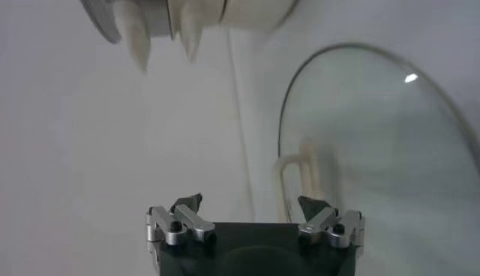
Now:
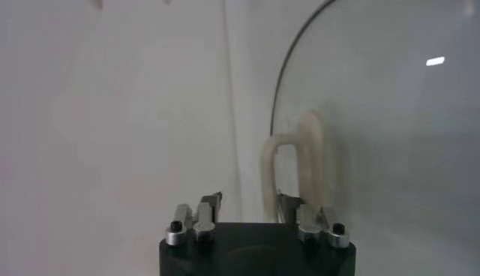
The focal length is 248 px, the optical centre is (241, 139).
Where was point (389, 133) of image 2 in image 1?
[364, 149]
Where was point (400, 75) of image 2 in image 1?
[366, 109]
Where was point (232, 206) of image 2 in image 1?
[247, 216]
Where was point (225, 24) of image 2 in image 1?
[232, 56]
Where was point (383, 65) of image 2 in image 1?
[355, 101]
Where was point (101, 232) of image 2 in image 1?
[133, 245]
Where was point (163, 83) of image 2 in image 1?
[181, 110]
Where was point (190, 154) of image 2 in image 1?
[208, 171]
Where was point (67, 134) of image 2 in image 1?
[101, 160]
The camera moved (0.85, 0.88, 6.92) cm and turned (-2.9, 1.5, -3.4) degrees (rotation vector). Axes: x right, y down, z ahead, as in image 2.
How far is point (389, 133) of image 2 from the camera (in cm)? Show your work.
In image 1: (364, 149)
Lens distortion: small
With the camera's turn undone = (364, 149) rotated by (2.9, -1.5, 3.4) degrees = (355, 143)
Parallax in x = 355 − 389 = -34 px
Pixels from centre = 355 − 241 = 114 px
Depth = (focal length × move right − pixels from centre × move ahead) / parallax = (248 × 0.85 − 114 × 6.92) / (-34) = (210.8 − 788.88) / (-34) = -578.08 / (-34) = 17.0 cm
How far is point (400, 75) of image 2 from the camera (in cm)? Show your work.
In image 1: (366, 109)
Lens distortion: small
With the camera's turn undone = (366, 109) rotated by (2.9, -1.5, 3.4) degrees = (361, 104)
Parallax in x = 361 − 400 = -39 px
Pixels from centre = 361 − 241 = 120 px
Depth = (focal length × move right − pixels from centre × move ahead) / parallax = (248 × 0.85 − 120 × 6.92) / (-39) = (210.8 − 830.4) / (-39) = -619.6 / (-39) = 15.9 cm
